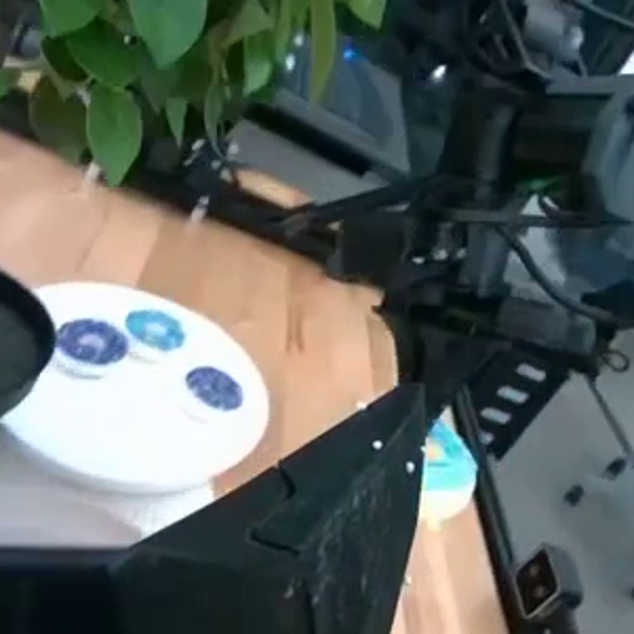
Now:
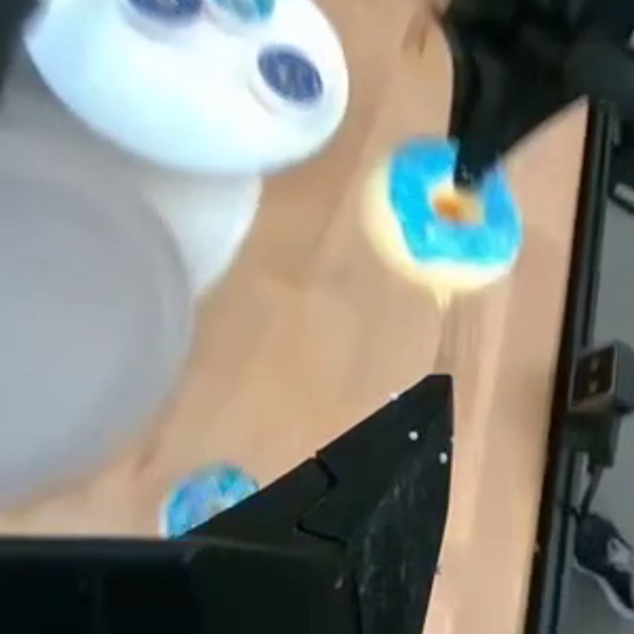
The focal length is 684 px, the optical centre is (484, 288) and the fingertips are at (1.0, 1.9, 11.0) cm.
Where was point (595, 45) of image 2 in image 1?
[514, 304]
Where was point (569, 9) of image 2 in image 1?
[480, 290]
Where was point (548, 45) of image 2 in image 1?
[470, 314]
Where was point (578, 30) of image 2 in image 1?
[495, 307]
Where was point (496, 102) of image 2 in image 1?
[440, 356]
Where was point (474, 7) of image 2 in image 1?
[412, 299]
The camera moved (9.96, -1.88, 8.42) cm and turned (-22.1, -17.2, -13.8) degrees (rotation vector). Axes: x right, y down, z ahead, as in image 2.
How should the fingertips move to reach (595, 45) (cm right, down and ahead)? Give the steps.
In image 1: (514, 304)
Lens distortion: small
Corrected for the turn = (514, 304) rotated by (22.1, 17.2, 13.8) degrees = (769, 57)
Parallax in x = 769 − 595 = 174 px
Pixels from centre = 769 − 484 = 285 px
Depth = (focal length × move right − pixels from centre × move ahead) / parallax = (684 × 9.96 − 285 × 8.42) / 174 = (6812.64 − 2399.7) / 174 = 4412.94 / 174 = 25.4 cm
Right of the camera = (x − centre x) × depth / focal length = (595 − 484) × 25.4 / 684 = 4.1 cm
Down from the camera = (y − centre y) × depth / focal length = (45 − 288) × 25.4 / 684 = -9.0 cm
Offset = (right, down, depth) − fingertips = (4.1, -9.0, 25.4) − (1.0, 1.9, 11.0) = (3.1, -10.9, 14.4) cm
Between the fingers? no
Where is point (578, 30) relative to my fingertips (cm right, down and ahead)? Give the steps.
In image 1: (495, 307)
Lens distortion: small
Corrected for the turn = (495, 307) rotated by (22.1, 17.2, 13.8) degrees = (746, 56)
Parallax in x = 746 − 578 = 168 px
Pixels from centre = 746 − 484 = 262 px
Depth = (focal length × move right − pixels from centre × move ahead) / parallax = (684 × 9.96 − 262 × 8.42) / 168 = (6812.64 − 2206.04) / 168 = 4606.6 / 168 = 27.4 cm
Right of the camera = (x − centre x) × depth / focal length = (578 − 484) × 27.4 / 684 = 3.8 cm
Down from the camera = (y − centre y) × depth / focal length = (30 − 288) × 27.4 / 684 = -10.3 cm
Offset = (right, down, depth) − fingertips = (3.8, -10.3, 27.4) − (1.0, 1.9, 11.0) = (2.8, -12.2, 16.4) cm
Between the fingers? no
